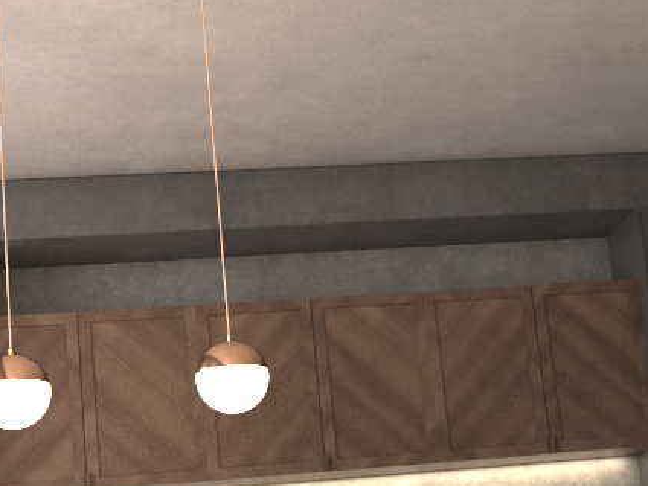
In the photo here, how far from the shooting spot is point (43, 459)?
629cm

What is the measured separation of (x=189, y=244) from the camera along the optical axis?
6.77 metres

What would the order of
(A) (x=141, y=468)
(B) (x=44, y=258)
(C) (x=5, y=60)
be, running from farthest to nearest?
(B) (x=44, y=258) → (A) (x=141, y=468) → (C) (x=5, y=60)

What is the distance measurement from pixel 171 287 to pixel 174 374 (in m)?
0.63

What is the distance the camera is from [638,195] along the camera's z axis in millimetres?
6885

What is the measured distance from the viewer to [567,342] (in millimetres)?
6757

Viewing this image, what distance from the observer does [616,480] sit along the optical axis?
693cm

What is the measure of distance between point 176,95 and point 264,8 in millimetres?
829

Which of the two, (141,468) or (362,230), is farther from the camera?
(362,230)

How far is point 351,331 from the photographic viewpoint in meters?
6.64

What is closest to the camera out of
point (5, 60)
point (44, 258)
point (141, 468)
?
point (5, 60)

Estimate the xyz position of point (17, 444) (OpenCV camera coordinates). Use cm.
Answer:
(-144, 95, 630)

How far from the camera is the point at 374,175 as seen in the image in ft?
22.1

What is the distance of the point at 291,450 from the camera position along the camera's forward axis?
644 cm

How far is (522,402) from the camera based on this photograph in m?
6.64

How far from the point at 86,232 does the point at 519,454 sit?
2.36 metres

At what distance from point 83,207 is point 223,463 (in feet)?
4.59

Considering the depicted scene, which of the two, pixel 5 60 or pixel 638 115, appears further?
pixel 638 115

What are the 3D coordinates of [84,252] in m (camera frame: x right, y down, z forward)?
(-1.19, 0.05, 6.74)

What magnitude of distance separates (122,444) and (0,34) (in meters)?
2.15

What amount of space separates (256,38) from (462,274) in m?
2.32

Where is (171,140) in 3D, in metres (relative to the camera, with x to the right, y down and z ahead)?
(-0.69, -0.46, 6.24)
